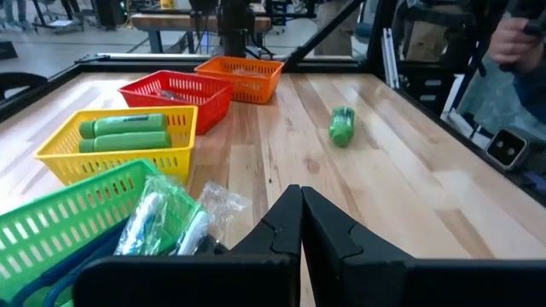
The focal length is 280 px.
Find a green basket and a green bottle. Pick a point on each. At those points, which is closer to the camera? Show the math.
Green basket: at (57, 223), depth ≈ 26.8 cm
Green bottle: at (342, 124), depth ≈ 48.3 cm
Depths: 26.8 < 48.3
Closer: green basket
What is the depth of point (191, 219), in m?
0.222
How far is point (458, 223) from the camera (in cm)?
32.3
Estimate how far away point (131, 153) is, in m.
0.335
